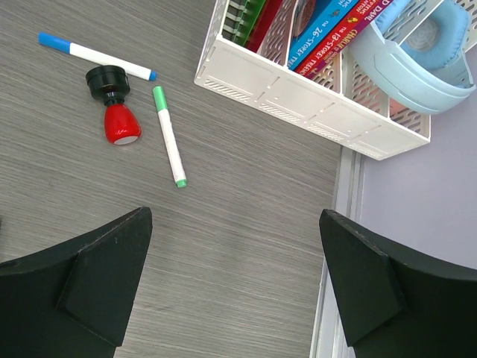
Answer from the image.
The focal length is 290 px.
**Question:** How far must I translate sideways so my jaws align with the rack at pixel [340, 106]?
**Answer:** 5.0 inches right

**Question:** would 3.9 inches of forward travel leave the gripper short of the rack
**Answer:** Yes

